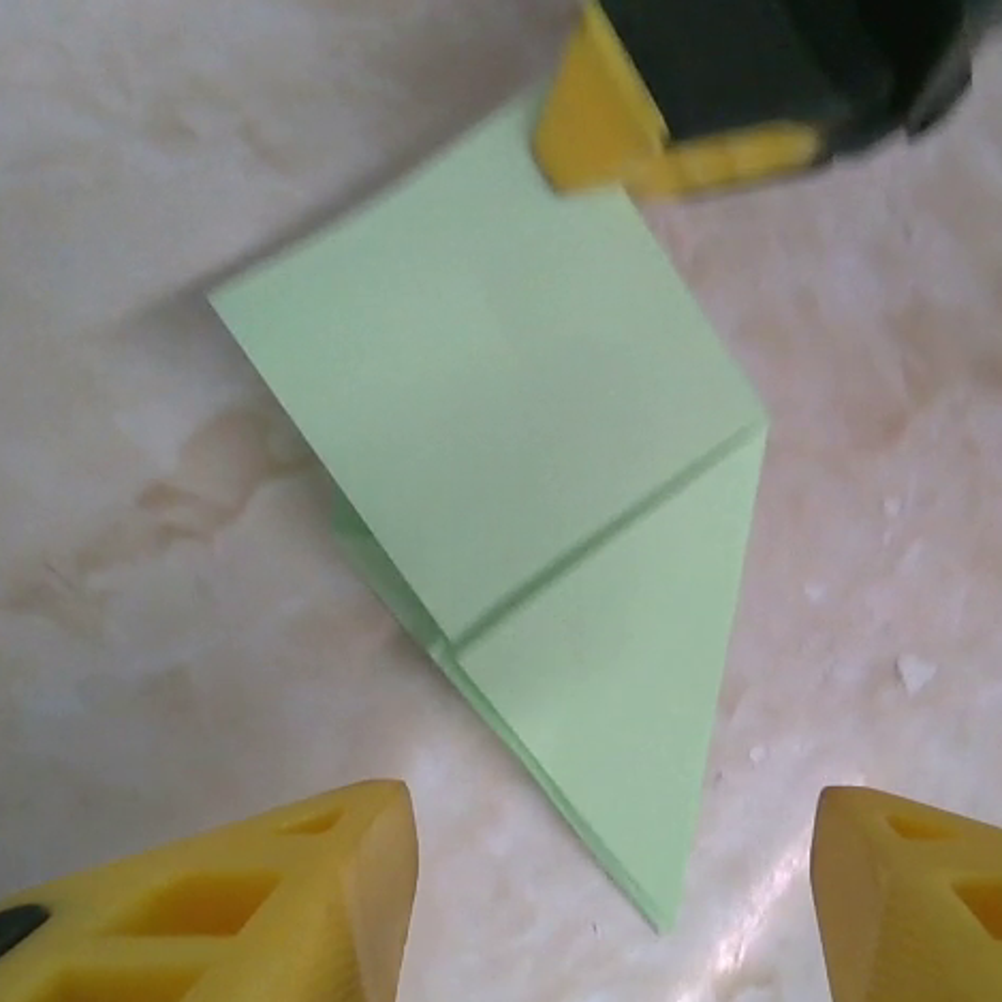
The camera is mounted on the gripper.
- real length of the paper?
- approx. 15.5 cm
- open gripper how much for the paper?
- approx. 10.9 cm
